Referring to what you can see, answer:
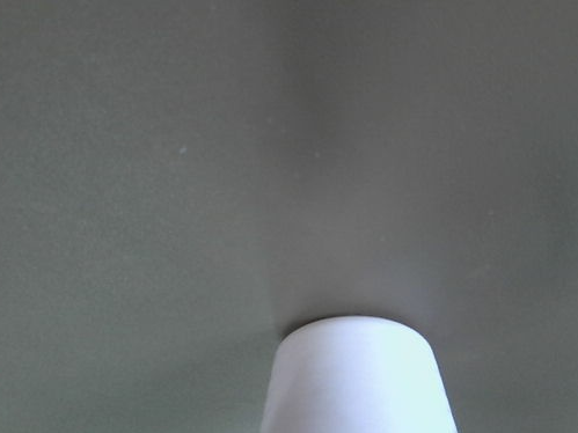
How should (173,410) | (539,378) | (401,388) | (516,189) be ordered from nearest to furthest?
(516,189)
(401,388)
(539,378)
(173,410)

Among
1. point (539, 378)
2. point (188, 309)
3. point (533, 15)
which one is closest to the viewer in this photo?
point (533, 15)

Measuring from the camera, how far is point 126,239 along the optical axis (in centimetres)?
15.6

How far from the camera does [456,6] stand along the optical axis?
0.099m

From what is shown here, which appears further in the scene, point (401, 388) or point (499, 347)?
point (499, 347)

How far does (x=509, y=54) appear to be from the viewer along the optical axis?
0.106 m

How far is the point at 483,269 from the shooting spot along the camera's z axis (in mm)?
162

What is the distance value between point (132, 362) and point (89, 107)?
5.14 inches

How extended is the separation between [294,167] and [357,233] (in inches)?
1.22

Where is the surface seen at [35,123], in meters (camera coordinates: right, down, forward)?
(-0.058, -0.021, 0.124)

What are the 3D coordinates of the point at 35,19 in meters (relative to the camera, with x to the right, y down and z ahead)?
(-0.049, -0.038, 0.104)

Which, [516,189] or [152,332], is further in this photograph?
[152,332]

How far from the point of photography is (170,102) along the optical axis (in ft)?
0.388

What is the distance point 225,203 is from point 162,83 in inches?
1.54

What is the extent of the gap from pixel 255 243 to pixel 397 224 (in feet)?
0.134

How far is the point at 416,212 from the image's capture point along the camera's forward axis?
0.144 meters

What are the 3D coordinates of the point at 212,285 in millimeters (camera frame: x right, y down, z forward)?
(-25, 22, 174)

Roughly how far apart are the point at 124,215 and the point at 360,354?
8.4 cm

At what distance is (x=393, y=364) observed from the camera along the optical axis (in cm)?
17.0

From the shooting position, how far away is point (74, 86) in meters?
0.116

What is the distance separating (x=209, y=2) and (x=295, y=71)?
2.2 centimetres

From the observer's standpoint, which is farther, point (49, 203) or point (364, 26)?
point (49, 203)

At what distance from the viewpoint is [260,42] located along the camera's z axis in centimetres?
10.6
